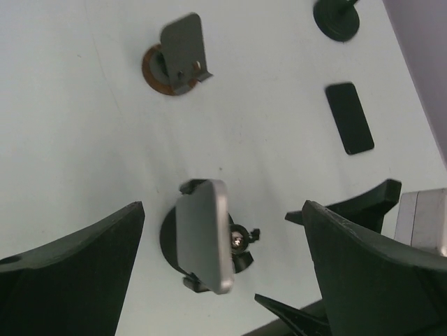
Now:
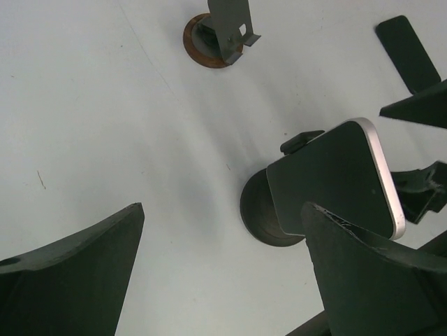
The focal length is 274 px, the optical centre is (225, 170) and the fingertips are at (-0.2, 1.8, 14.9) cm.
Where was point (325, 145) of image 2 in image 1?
[198, 199]
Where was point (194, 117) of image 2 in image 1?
[134, 137]
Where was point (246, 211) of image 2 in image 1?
[166, 238]
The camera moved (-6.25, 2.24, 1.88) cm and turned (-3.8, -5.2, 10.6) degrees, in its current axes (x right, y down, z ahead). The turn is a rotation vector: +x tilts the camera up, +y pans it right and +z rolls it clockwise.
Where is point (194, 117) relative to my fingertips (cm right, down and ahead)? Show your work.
Same point in image 1: (134, 137)
Lens distortion: small
Without the rotation = (134, 137) rotated by (3.8, 5.2, -10.6) degrees = (154, 134)
Disparity in x = 154 - 194 = -40 px
Pixels from centre = 154 - 225 = -71 px
Depth = (focal length · move right - pixels from centre · move ahead) / disparity = (274 · (-6.25) - (-71) · 1.88) / (-40) = (-1712.5 - (-133.48)) / (-40) = -1579.02 / (-40) = 39.5 cm
Right of the camera = (x - centre x) · depth / focal length = (194 - 225) · 39.5 / 274 = -4.5 cm
Down from the camera = (y - centre y) · depth / focal length = (117 - 170) · 39.5 / 274 = -7.6 cm
Offset = (right, down, depth) - fingertips = (-4.5, -7.6, 39.5) - (-0.2, 1.8, 14.9) = (-4.3, -9.4, 24.6) cm
Between the fingers? no
